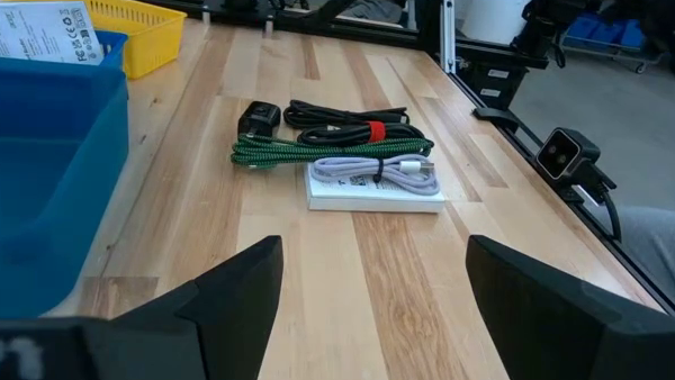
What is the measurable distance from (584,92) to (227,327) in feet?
13.33

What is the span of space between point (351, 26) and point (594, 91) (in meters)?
3.61

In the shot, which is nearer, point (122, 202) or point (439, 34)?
point (122, 202)

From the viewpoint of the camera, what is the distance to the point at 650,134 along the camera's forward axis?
2754 millimetres

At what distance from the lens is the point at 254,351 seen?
8.4cm

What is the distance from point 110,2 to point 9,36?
21.7 cm

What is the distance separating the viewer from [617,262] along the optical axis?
340 mm

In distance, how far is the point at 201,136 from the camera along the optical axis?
0.38 meters

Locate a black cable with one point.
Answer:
[349,130]

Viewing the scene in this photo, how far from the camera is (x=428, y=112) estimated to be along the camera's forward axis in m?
0.54

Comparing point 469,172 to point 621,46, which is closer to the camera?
point 469,172

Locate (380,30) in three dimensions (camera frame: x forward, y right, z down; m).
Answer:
(0.781, 0.094, -0.344)

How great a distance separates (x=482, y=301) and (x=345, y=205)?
0.746 feet

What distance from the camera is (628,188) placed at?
2013 mm

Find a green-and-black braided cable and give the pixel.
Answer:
(320, 152)

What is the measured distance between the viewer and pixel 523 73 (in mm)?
863

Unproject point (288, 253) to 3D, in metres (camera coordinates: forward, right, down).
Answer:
(0.276, -0.037, 0.048)

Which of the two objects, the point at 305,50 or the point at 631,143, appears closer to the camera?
the point at 305,50

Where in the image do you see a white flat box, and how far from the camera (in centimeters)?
(375, 197), 32.3 centimeters

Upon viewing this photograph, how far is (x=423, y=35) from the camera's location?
781 mm
